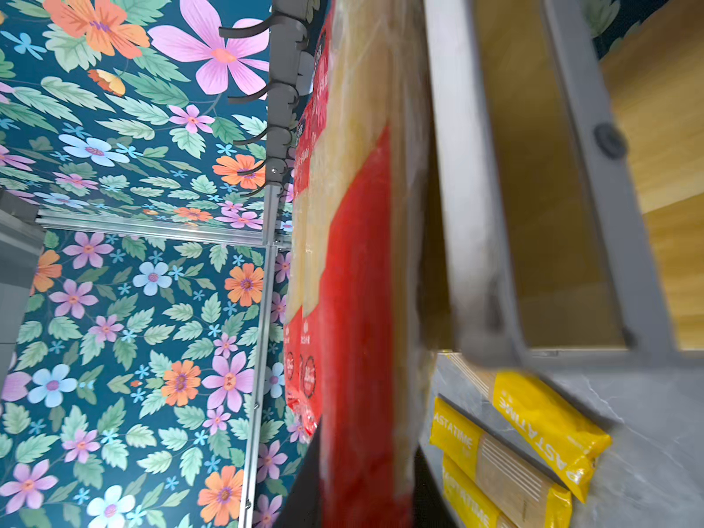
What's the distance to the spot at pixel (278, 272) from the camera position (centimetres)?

About 93.4 centimetres.

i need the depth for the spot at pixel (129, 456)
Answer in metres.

Estimated at 0.741 metres.

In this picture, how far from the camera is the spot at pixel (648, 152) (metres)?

It's about 0.181 metres away.

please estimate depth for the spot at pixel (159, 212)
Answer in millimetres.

Roughly 761 millimetres.

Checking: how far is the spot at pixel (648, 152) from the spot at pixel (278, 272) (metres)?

approx 0.864 metres

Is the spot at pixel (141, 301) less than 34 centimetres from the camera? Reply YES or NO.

NO

